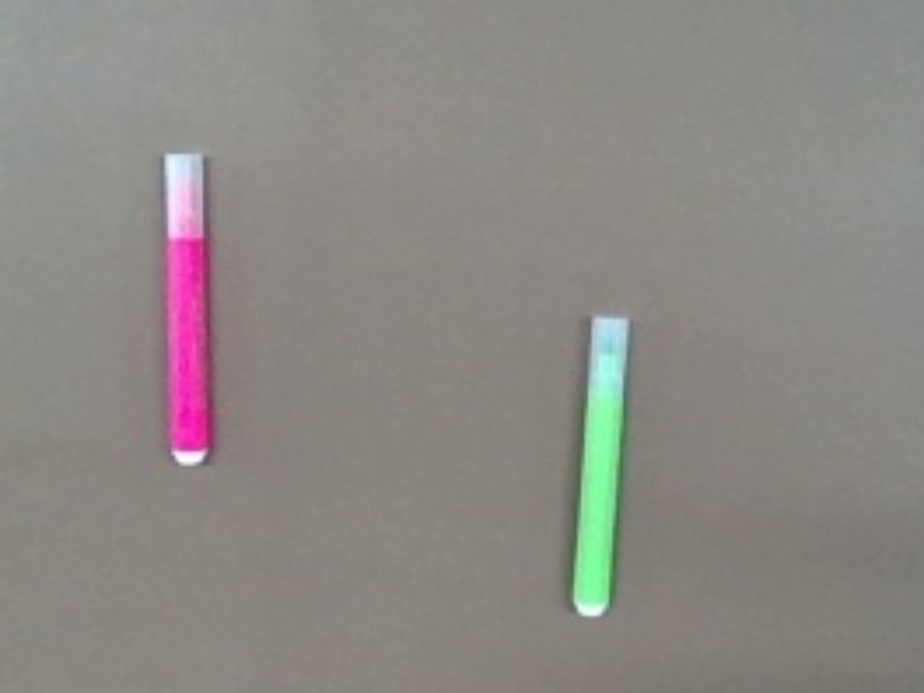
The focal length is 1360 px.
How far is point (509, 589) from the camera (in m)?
0.609
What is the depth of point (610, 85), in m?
0.571
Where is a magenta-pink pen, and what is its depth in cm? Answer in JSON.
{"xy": [183, 166], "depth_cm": 57.5}
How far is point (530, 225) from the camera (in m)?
0.582
